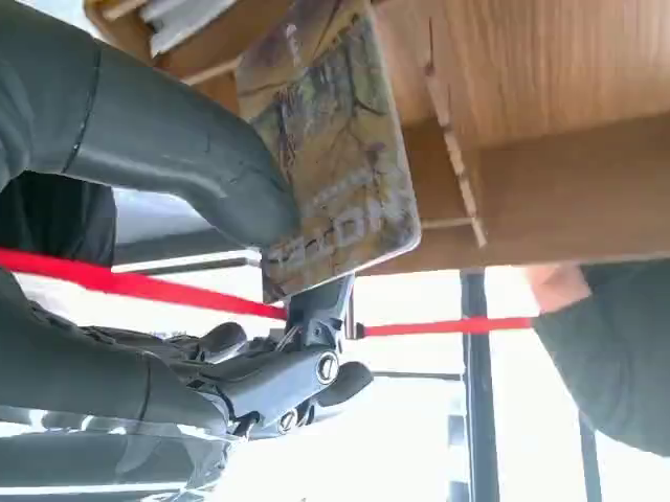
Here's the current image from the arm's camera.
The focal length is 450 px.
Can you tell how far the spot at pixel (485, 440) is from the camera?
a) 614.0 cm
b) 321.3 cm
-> b
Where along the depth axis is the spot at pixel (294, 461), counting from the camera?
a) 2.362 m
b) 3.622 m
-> b
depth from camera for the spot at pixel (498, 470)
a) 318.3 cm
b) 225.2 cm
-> a
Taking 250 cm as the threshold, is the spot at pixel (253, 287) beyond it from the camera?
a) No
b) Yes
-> b
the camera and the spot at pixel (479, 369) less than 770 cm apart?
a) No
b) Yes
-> b
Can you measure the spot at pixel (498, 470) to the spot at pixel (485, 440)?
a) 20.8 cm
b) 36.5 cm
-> a
